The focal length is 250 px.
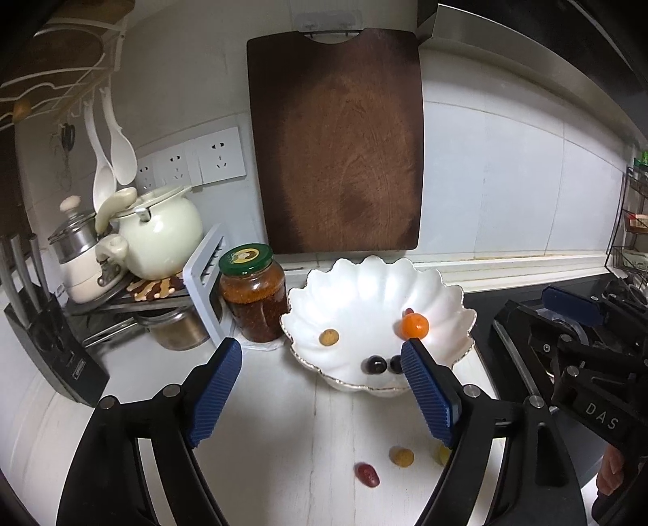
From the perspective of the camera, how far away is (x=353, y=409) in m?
0.286

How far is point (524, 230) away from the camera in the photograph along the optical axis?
0.426 metres

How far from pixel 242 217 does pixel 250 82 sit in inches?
9.70

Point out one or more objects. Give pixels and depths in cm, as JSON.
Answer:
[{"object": "cream teapot", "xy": [160, 230], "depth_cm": 30.2}, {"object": "red grape", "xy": [366, 474], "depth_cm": 19.9}, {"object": "small tan fruit", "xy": [328, 336], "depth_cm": 36.2}, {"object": "green lid", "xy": [246, 259], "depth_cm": 33.9}, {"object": "white scalloped bowl", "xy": [364, 283], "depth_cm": 46.2}, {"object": "orange fruit", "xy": [414, 325], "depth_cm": 34.6}]

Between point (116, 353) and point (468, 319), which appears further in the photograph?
point (116, 353)

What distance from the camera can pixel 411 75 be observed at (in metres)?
0.268

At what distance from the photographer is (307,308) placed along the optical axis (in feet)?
1.319

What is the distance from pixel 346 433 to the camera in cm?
25.8

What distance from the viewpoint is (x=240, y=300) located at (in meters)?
0.334

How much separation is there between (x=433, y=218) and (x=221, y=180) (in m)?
0.398

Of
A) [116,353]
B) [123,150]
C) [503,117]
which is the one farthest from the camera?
[116,353]

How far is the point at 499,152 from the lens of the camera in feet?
1.123

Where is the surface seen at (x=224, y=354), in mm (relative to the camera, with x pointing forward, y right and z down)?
(97, -41, 34)

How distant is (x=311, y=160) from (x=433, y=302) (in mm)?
312

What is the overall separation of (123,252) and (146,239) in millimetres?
60

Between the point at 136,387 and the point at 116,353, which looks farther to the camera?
the point at 116,353

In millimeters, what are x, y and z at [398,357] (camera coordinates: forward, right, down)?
(313, 105, 112)

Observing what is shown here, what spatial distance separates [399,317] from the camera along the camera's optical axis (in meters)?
0.410
